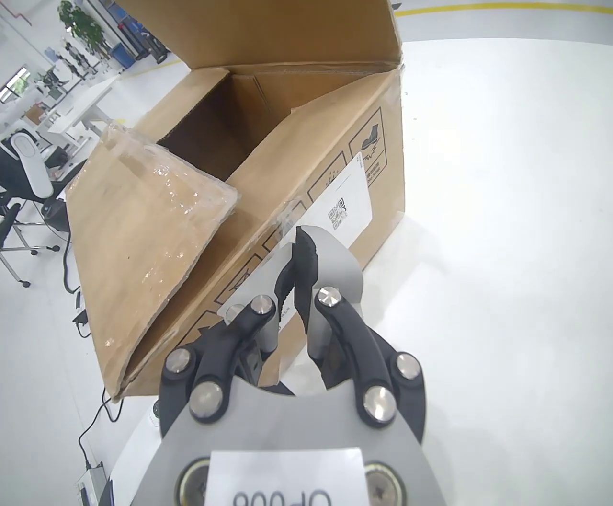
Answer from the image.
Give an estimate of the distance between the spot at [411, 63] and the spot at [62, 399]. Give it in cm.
204.2
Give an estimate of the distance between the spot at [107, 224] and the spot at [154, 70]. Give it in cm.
524.8
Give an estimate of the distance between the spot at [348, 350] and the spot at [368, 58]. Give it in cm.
16.5
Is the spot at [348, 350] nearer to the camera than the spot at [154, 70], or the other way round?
spot at [348, 350]
